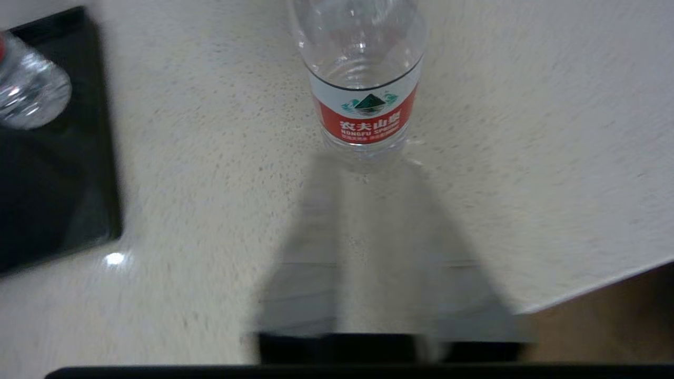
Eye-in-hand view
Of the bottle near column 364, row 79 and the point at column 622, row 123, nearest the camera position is the bottle near column 364, row 79.
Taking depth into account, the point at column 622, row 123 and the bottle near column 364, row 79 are 23 centimeters apart.
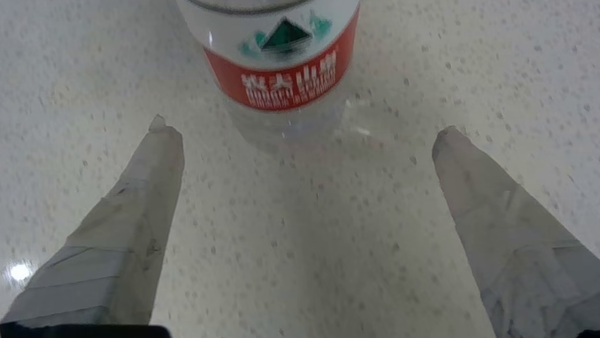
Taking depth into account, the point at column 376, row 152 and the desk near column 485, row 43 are 9 centimeters apart.
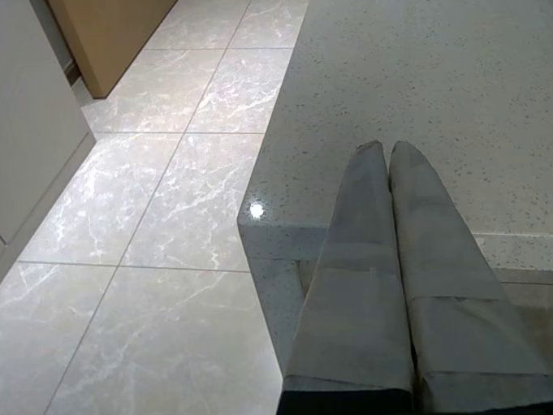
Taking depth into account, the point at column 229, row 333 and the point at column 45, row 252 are 65 centimeters apart.
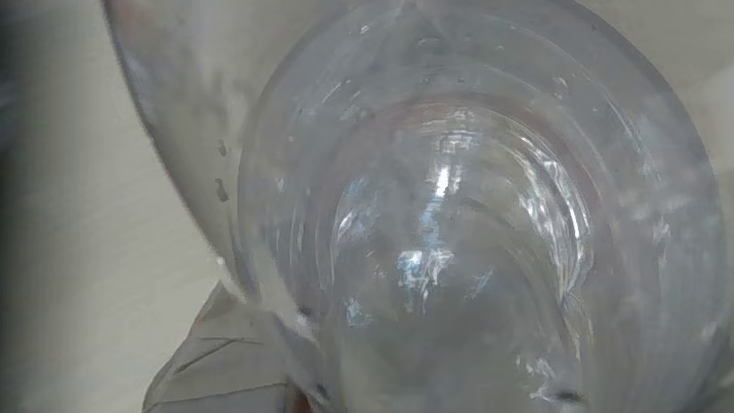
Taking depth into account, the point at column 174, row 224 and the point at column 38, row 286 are 6 centimeters apart.
